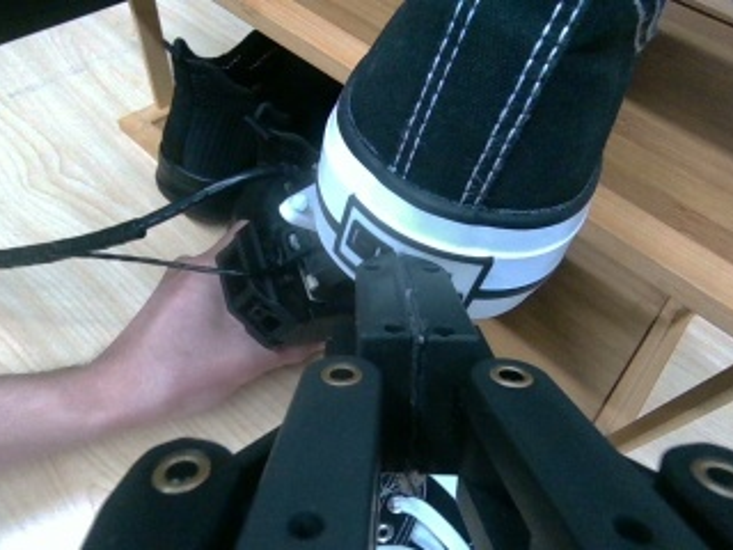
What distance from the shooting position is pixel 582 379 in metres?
0.35

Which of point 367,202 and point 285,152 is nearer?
point 367,202

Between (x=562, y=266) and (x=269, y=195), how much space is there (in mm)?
253

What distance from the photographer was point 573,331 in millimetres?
370

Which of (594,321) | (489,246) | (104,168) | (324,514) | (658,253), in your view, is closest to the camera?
(324,514)

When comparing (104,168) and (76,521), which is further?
(104,168)

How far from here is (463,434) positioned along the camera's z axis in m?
0.08

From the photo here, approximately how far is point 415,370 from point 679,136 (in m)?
0.20

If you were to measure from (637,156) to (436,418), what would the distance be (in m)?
0.17

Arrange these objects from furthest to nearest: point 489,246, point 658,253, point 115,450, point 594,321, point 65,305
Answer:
point 594,321 → point 65,305 → point 115,450 → point 658,253 → point 489,246

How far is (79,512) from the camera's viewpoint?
0.26 m

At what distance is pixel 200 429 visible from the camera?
0.30 meters

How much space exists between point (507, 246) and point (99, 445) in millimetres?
265

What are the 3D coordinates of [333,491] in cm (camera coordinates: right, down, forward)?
(-0.4, 2.3, 5.4)

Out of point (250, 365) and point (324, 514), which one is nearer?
point (324, 514)

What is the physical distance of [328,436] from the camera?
62 millimetres

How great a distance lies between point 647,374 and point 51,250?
0.38 metres

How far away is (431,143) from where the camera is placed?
0.14 metres

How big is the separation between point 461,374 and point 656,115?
0.668 ft

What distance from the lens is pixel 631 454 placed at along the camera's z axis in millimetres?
327

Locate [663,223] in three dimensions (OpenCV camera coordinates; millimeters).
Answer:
(104, -18, 178)

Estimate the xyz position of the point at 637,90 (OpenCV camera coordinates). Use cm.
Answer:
(12.7, -8.7, 23.8)

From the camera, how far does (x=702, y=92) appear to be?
24.3 cm
